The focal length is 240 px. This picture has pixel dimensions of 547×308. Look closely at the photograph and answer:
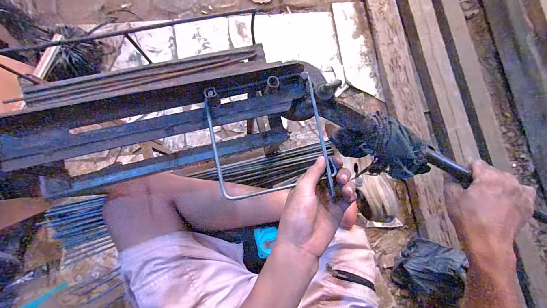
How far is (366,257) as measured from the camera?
1.669 feet

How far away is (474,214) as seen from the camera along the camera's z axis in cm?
30.9

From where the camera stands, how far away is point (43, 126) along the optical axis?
0.985 feet

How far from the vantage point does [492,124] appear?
3.666 ft

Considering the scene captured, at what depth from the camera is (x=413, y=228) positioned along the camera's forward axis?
45.05 inches

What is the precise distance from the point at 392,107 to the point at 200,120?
1.072m

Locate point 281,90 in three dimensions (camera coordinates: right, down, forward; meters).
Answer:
(0.012, -0.089, 0.338)

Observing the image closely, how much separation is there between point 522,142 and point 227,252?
161.5cm

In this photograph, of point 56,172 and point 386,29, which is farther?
point 386,29

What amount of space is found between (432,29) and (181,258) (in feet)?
4.532

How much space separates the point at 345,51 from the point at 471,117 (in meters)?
0.688

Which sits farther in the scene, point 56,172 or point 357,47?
point 357,47

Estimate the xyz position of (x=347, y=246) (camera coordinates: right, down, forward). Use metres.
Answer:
(0.154, 0.192, 0.497)

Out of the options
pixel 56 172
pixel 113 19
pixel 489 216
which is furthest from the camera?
pixel 113 19

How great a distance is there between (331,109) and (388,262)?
109.2 centimetres

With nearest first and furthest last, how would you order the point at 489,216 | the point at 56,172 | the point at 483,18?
the point at 489,216 < the point at 56,172 < the point at 483,18

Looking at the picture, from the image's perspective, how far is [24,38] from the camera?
3.035 feet

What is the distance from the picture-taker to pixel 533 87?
1.217 m

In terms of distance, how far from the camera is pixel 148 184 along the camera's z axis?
43.4 centimetres

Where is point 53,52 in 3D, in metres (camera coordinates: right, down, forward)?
(-0.799, -0.369, 0.865)

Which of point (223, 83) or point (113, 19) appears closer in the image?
point (223, 83)

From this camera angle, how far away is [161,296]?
1.333ft

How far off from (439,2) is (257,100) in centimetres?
138.1
